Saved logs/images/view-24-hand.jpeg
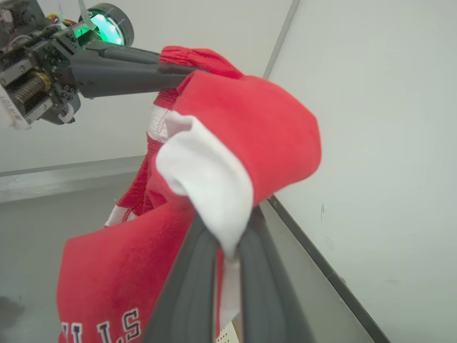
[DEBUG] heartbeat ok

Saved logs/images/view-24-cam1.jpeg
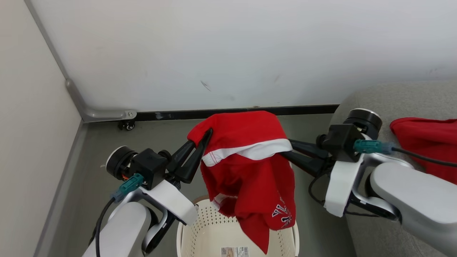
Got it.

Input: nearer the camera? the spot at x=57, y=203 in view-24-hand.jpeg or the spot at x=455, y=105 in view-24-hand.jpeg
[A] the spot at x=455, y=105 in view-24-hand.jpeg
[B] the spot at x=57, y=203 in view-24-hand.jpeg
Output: [A]
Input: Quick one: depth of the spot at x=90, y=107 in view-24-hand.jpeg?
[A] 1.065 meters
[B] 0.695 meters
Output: [B]
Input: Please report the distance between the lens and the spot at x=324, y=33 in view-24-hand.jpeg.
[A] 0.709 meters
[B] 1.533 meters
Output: [A]
